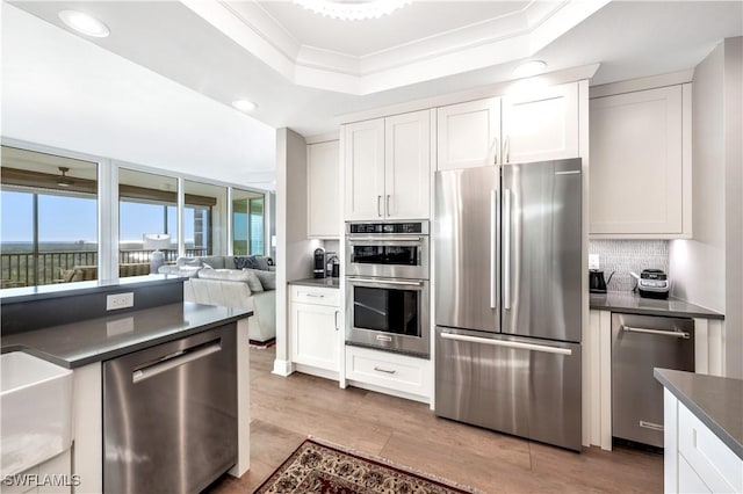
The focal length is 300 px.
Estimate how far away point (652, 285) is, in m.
2.135
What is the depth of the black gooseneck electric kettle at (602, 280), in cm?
237.5
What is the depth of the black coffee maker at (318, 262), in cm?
343.4
